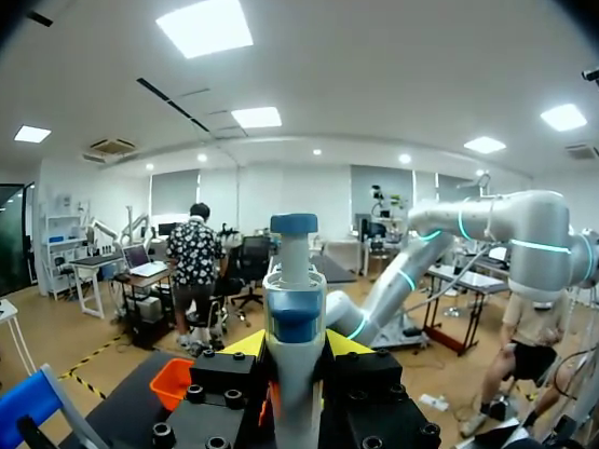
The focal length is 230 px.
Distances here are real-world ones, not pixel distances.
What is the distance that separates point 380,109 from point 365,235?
117.89 inches

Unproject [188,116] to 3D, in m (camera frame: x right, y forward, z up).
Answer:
(-1.455, 2.560, 1.486)

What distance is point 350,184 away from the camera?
5.19m

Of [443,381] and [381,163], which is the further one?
[381,163]

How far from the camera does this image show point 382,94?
2150 mm

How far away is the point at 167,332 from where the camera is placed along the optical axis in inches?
78.92

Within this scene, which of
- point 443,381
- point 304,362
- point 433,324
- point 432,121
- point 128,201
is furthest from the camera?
point 128,201

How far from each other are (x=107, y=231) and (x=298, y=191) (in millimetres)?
3955

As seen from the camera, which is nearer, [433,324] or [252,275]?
[433,324]

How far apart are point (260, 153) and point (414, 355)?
4.22 metres

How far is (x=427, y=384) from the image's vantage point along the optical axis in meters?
1.26

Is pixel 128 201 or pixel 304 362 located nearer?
pixel 304 362

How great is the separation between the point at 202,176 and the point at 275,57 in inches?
165.59

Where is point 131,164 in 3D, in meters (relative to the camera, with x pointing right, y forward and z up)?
(-3.553, 3.812, 1.382)

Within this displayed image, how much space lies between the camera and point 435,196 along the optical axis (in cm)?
518.3

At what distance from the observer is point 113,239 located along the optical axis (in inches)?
80.30

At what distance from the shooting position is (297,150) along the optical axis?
13.963ft

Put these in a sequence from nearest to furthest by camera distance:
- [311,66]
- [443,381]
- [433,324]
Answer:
[443,381]
[311,66]
[433,324]

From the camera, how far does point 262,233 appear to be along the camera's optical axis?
4.46m

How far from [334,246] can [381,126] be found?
2.78 meters

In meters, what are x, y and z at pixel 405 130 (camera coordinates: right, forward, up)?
(1.618, 3.061, 1.487)

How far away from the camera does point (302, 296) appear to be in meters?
0.08

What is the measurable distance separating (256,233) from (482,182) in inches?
210.78
